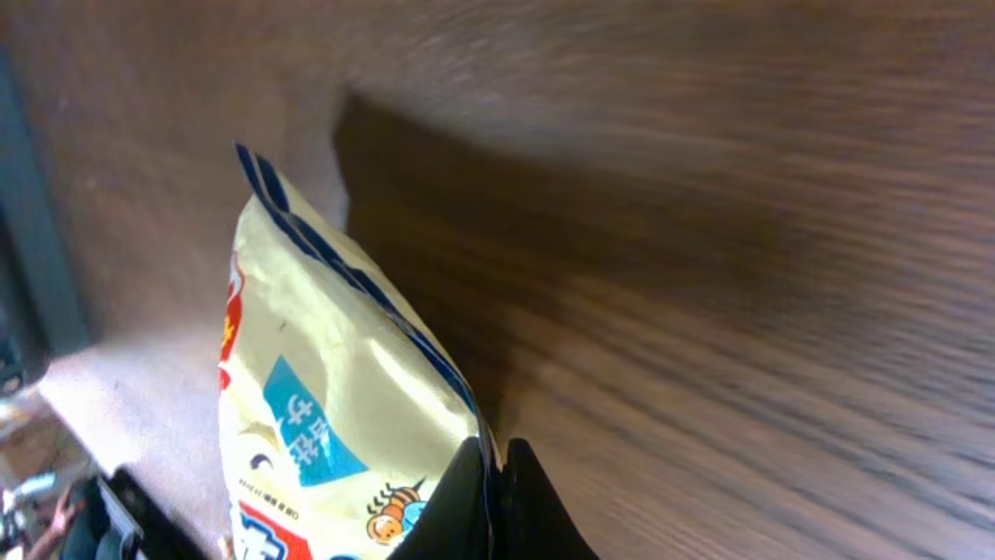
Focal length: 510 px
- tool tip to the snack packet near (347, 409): 3 cm
